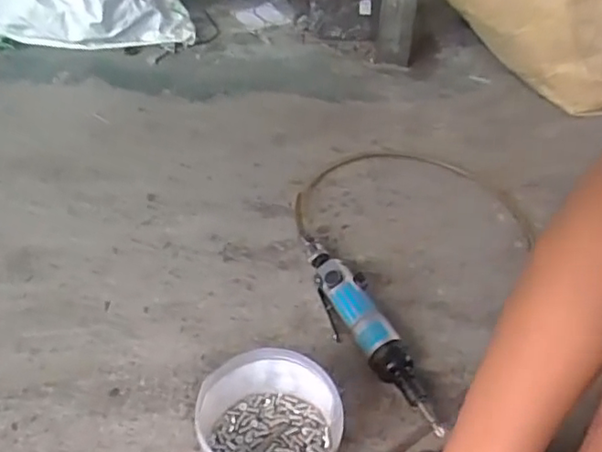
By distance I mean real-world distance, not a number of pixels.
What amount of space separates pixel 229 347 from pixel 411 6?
65.1 centimetres

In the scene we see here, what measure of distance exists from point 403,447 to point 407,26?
71.3 centimetres

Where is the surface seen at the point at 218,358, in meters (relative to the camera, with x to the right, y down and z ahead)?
(-0.084, 0.134, 0.616)

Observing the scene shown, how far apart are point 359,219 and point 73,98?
0.49 metres

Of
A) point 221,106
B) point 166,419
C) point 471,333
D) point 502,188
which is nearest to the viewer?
point 166,419

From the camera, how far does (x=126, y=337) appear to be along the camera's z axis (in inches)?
24.91

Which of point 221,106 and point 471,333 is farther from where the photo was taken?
point 221,106

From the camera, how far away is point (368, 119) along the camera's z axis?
93.9cm

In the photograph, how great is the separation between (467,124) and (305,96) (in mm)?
259

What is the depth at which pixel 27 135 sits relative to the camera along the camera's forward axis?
2.846 feet

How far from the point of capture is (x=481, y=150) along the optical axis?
0.90 metres

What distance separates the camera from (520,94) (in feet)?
3.30

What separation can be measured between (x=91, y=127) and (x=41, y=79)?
174 millimetres

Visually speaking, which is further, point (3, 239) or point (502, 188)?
point (502, 188)

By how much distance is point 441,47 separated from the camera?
111.3 cm

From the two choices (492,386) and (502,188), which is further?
(502,188)

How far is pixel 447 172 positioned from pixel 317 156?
184 millimetres

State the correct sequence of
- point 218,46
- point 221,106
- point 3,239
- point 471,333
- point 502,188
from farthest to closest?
point 218,46 > point 221,106 > point 502,188 > point 3,239 > point 471,333

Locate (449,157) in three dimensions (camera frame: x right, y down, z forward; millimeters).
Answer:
(213, -98, 872)

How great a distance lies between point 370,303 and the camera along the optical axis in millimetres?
622

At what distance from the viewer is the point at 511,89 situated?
1021 mm

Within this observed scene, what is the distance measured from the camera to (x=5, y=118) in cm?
89.3

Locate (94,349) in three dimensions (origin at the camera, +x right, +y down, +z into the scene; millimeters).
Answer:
(-210, 126, 621)
